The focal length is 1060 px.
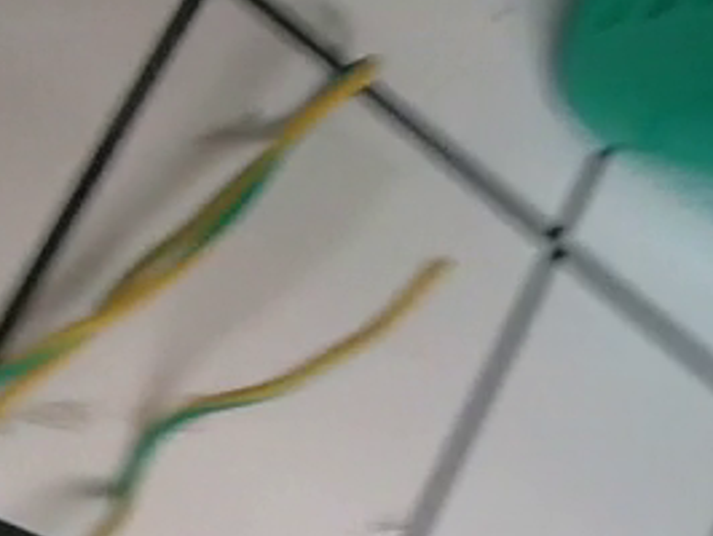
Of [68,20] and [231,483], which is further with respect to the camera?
[231,483]

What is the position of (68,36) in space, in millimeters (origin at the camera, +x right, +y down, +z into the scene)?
(-46, -37, 167)

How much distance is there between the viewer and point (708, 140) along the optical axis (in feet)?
0.60

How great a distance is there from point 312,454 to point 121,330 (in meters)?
0.05

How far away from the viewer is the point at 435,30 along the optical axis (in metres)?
0.21

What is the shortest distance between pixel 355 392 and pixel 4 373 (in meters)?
0.07

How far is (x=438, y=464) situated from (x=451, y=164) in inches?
2.46

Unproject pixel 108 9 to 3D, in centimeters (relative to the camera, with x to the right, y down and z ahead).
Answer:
(-4.0, -4.2, 17.0)

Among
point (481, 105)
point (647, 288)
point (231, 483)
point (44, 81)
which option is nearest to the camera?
point (44, 81)

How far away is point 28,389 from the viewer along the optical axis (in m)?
0.17

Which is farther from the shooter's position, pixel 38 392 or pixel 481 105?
pixel 481 105

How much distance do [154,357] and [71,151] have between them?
0.127 ft

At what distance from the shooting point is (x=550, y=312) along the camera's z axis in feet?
0.78

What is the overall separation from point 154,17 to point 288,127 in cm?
3.1

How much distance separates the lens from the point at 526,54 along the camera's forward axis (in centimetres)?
22.2

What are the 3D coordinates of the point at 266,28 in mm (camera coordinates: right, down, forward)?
(-16, -43, 187)

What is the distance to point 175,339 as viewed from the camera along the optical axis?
7.26 inches

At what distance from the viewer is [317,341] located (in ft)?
0.66

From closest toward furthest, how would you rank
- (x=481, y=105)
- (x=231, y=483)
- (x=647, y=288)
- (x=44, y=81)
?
(x=44, y=81) < (x=231, y=483) < (x=481, y=105) < (x=647, y=288)

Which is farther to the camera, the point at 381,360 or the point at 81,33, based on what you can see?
the point at 381,360

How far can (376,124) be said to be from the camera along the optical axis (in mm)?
203

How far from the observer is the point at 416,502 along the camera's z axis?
0.22m

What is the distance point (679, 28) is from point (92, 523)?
0.13 m
